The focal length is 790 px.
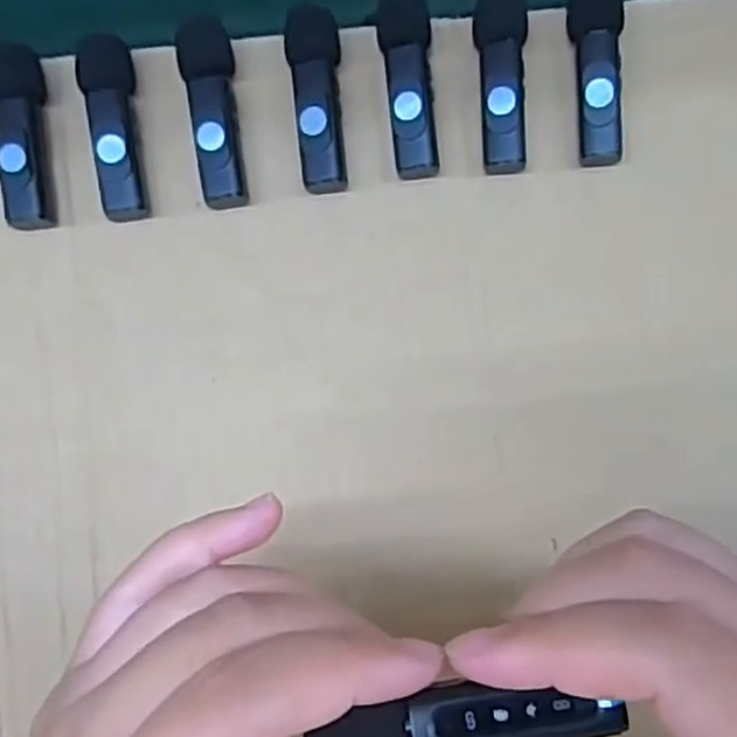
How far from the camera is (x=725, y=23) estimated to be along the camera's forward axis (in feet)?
0.987

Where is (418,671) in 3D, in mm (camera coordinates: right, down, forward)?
(10, 60, 152)

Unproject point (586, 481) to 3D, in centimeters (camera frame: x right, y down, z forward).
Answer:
(7.9, 4.2, 27.9)

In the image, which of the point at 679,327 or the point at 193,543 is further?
the point at 679,327

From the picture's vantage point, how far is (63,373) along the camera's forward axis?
0.301 m

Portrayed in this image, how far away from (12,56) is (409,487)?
210 mm

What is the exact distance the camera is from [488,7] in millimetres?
295

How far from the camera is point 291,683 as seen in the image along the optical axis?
0.140 meters

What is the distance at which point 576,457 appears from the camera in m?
0.281

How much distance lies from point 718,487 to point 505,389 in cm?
8.6

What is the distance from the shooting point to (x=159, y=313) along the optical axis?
11.92 inches

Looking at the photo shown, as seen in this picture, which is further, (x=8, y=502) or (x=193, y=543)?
(x=8, y=502)

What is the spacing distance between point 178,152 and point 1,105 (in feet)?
0.203

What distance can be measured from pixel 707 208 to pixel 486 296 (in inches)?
3.57

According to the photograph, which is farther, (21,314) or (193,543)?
(21,314)

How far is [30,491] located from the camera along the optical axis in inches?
11.51

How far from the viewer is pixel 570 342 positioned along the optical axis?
288mm

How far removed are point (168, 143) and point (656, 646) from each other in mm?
251

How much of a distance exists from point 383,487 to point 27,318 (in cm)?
14.6

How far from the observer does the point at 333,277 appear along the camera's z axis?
11.77 inches

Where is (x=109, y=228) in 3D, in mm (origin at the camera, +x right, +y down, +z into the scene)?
(-96, -51, 307)
